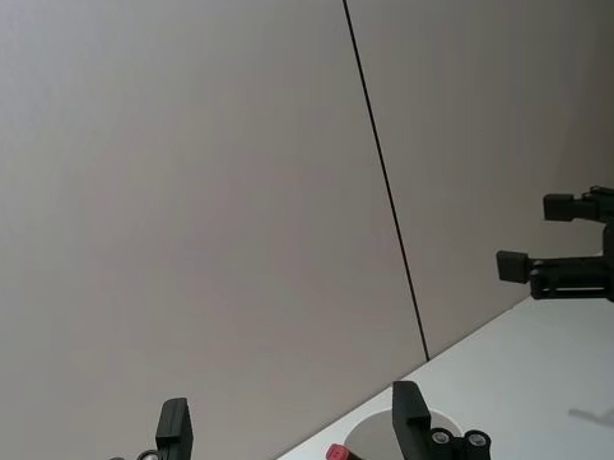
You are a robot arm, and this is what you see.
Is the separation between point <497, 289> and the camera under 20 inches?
No.
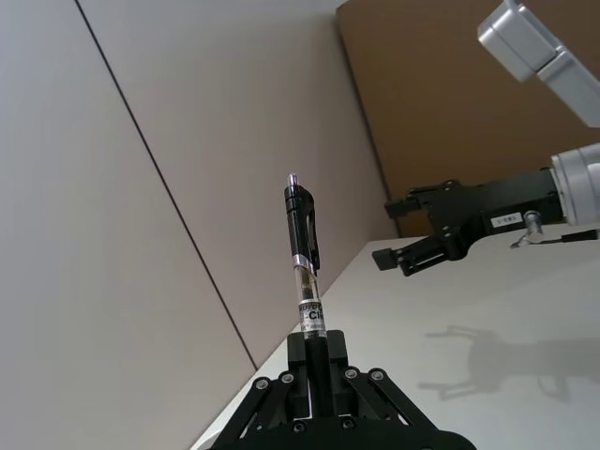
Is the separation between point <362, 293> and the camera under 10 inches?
No.
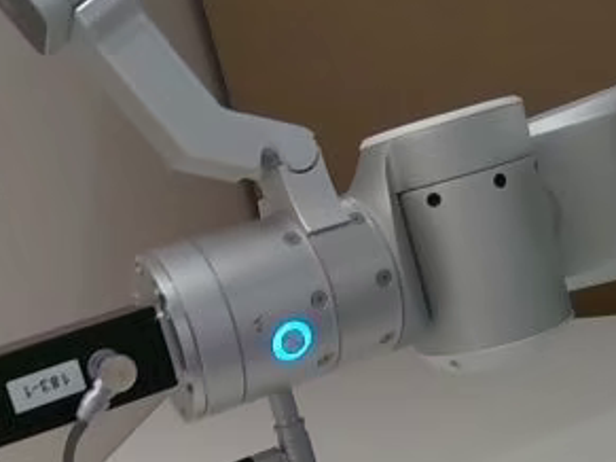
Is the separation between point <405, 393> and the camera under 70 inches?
Yes.
